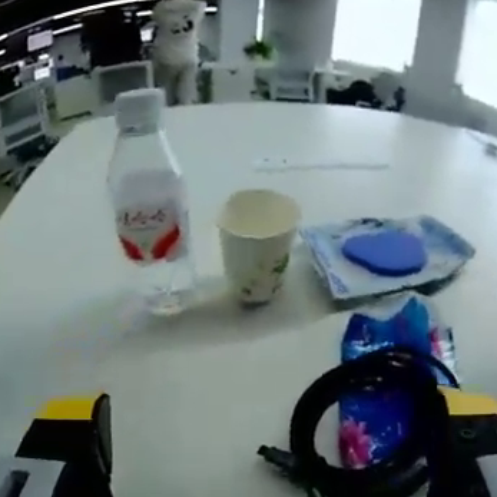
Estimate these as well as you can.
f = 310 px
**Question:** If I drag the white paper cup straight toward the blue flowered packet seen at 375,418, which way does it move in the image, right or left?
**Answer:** right

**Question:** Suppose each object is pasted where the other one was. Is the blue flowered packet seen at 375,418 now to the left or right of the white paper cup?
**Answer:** left

